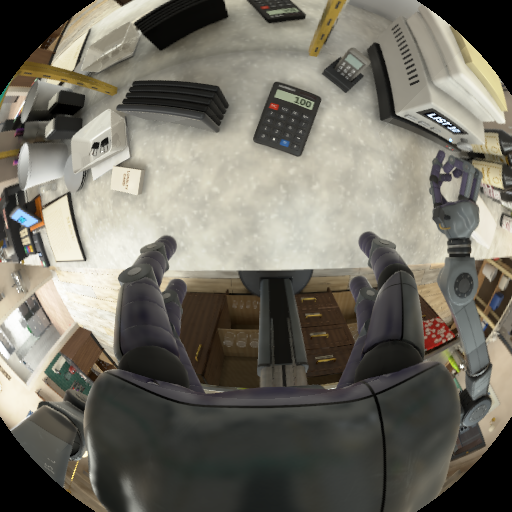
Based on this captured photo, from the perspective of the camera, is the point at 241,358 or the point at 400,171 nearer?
the point at 400,171

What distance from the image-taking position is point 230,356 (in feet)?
4.782

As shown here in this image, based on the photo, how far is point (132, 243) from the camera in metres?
0.418

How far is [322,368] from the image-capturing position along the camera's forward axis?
0.909 m

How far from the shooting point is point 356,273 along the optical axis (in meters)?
1.653

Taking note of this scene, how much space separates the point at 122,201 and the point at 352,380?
0.536 metres

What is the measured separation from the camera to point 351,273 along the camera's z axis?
1655mm

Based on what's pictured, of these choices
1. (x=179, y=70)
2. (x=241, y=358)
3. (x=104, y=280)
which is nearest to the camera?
(x=179, y=70)

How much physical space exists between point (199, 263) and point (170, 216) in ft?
0.441

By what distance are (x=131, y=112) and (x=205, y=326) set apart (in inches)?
53.60

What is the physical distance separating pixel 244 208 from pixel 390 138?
389 millimetres

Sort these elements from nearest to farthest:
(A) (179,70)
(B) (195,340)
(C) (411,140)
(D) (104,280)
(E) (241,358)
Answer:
(A) (179,70)
(C) (411,140)
(B) (195,340)
(E) (241,358)
(D) (104,280)

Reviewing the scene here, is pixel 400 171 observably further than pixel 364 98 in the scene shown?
Yes

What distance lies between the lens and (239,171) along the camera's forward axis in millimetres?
340

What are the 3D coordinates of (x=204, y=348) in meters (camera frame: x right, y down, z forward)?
(-0.351, 0.630, 1.096)

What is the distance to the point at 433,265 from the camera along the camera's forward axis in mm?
1566

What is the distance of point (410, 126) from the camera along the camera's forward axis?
0.738 feet

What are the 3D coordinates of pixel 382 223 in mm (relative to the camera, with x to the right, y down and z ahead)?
(309, -79, 366)

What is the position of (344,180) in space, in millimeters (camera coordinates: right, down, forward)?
(189, -161, 334)

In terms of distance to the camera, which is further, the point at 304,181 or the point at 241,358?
the point at 241,358

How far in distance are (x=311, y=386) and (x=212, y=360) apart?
0.886 m

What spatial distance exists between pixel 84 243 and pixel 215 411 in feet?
2.328

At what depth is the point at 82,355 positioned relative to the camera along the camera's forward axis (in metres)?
2.073
